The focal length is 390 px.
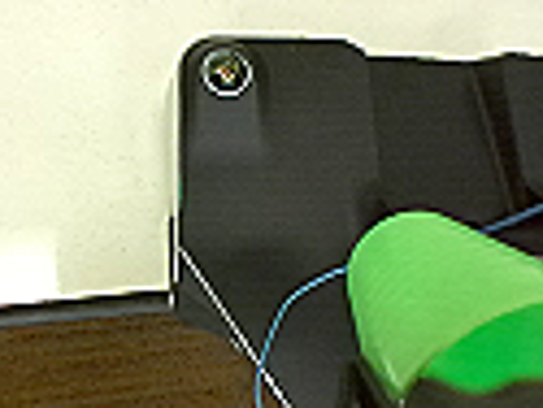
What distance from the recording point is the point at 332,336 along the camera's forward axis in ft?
1.301

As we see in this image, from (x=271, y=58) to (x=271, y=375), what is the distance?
1.136 feet

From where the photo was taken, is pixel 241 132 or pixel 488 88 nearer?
pixel 241 132

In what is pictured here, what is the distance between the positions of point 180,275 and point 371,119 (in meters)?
0.277

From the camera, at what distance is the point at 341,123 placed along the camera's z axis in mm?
455

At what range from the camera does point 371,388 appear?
12.8 centimetres

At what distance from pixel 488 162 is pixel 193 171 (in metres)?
0.381

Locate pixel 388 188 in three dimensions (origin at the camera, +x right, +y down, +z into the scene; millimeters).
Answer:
(145, -19, 478)

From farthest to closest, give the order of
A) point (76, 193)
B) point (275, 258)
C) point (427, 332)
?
1. point (76, 193)
2. point (275, 258)
3. point (427, 332)

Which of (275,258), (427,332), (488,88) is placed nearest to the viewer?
(427,332)

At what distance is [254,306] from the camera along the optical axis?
398 millimetres

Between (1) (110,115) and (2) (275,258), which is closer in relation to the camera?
(2) (275,258)

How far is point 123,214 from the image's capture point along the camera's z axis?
699mm

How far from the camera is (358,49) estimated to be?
1.553 ft

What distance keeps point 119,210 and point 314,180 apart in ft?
1.335

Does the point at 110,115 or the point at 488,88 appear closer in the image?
the point at 488,88

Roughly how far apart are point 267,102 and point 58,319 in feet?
1.670

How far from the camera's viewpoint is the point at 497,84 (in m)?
0.509

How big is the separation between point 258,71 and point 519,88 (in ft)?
1.135

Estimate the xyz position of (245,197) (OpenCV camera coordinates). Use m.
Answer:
(-0.027, -0.007, 0.427)

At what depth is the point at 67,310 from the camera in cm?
67.5

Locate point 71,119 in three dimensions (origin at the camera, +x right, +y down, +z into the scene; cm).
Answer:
(-34.3, -14.7, 70.8)

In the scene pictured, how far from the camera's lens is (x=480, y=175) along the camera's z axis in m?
0.498
